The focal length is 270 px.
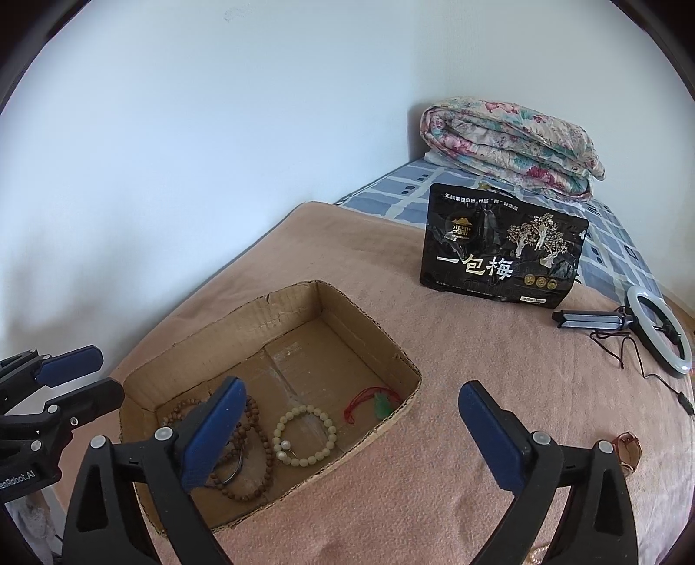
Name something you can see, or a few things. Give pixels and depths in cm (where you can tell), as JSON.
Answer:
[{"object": "long brown bead necklace", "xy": [254, 417]}, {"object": "brown-strapped watch", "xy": [628, 448]}, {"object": "ring light", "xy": [660, 335]}, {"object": "black snack bag", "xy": [500, 248], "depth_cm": 30.9}, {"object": "open cardboard box", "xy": [369, 322], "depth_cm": 24.4}, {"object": "cream bead bracelet", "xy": [300, 409]}]

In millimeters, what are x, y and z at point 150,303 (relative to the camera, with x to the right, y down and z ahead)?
(-304, 3, 327)

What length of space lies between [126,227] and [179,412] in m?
0.250

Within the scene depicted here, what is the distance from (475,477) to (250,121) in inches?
22.48

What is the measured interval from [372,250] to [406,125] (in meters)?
0.716

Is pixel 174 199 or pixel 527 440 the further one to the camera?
pixel 174 199

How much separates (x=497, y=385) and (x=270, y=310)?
0.264 m

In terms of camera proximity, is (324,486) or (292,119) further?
(292,119)

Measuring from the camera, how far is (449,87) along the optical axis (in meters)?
0.993

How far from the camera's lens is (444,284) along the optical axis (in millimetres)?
363

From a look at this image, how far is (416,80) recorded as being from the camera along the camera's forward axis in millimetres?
761

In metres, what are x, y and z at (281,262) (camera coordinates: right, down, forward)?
(-0.112, -0.064, 0.426)

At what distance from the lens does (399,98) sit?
2.345 ft

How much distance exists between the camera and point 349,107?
0.545 meters

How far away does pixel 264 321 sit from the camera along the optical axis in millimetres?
284

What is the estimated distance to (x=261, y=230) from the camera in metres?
0.483

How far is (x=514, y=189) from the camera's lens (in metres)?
0.762

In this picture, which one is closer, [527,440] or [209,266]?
[527,440]
